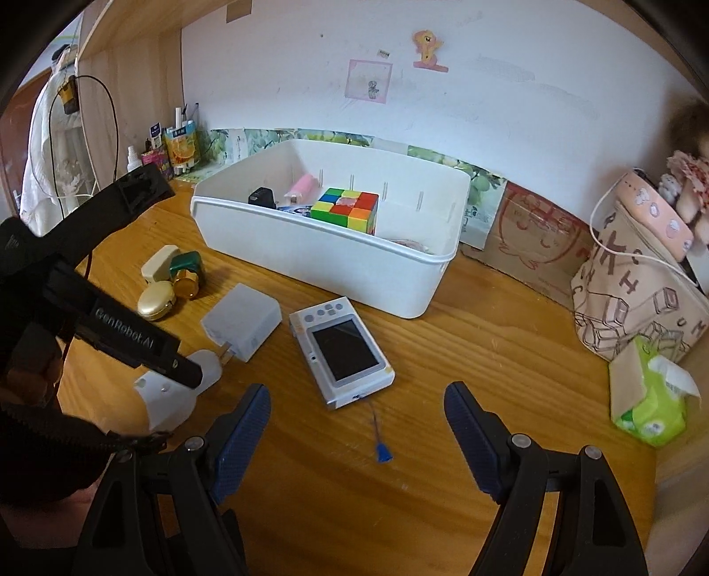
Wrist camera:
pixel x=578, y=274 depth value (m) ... 0.318
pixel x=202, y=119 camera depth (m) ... 0.481
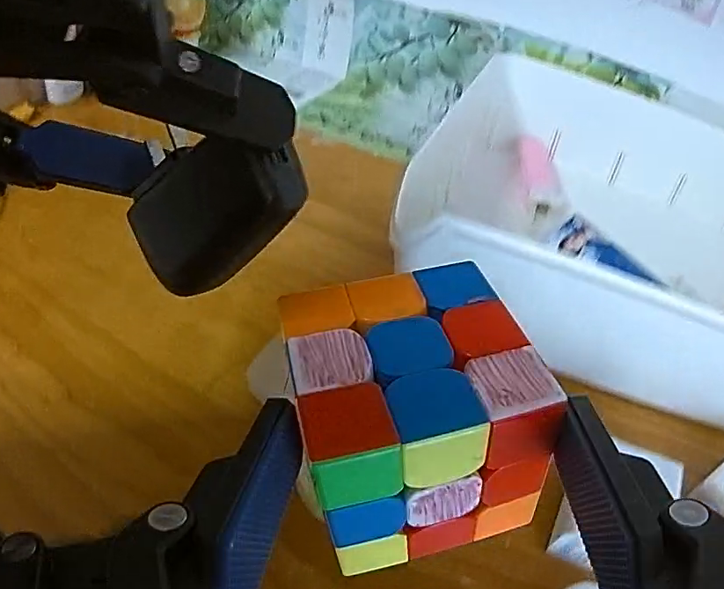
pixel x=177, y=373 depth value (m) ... 0.290
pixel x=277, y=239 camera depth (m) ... 0.365
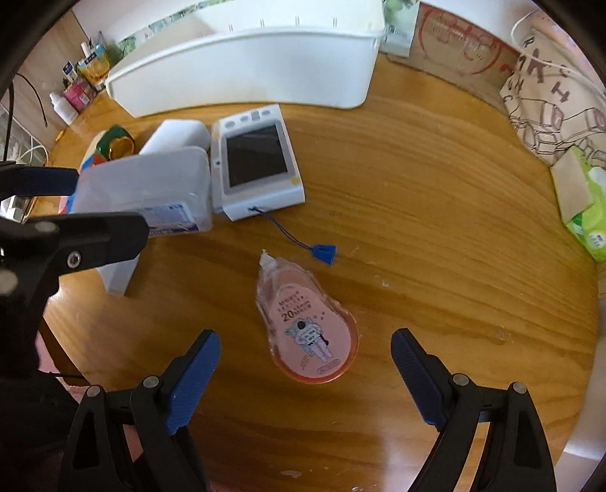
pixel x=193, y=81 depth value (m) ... 0.146
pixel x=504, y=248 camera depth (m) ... 0.147
